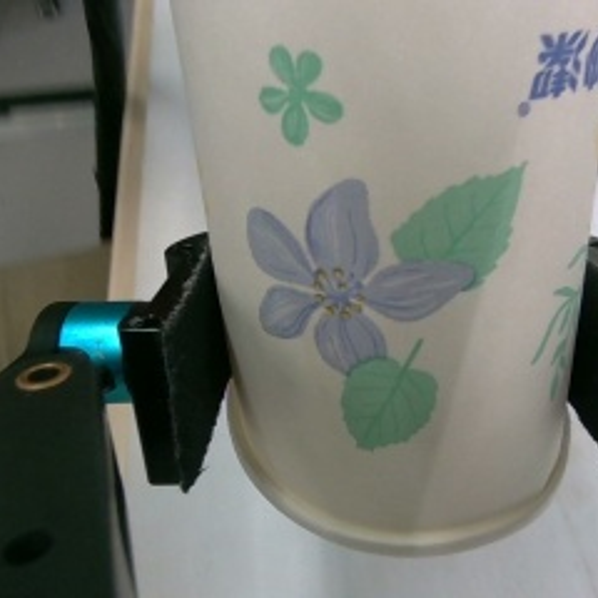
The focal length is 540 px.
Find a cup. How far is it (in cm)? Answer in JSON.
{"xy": [377, 188], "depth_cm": 6.5}
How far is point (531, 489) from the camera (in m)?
0.090
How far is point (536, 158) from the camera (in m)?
0.066
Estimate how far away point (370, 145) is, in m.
0.063
